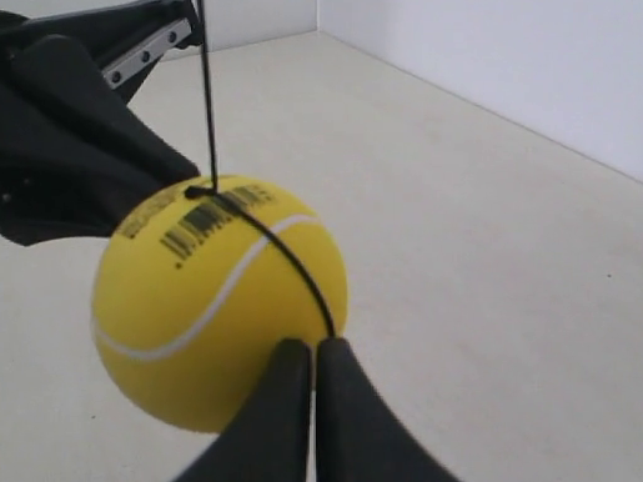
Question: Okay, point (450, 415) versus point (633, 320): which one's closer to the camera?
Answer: point (450, 415)

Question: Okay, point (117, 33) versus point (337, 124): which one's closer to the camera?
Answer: point (117, 33)

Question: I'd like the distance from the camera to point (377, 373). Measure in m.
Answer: 0.400

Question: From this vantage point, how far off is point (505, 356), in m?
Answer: 0.413

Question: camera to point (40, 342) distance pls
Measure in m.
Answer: 0.428

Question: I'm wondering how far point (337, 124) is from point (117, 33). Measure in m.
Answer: 0.513

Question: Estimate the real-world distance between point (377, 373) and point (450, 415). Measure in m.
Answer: 0.052

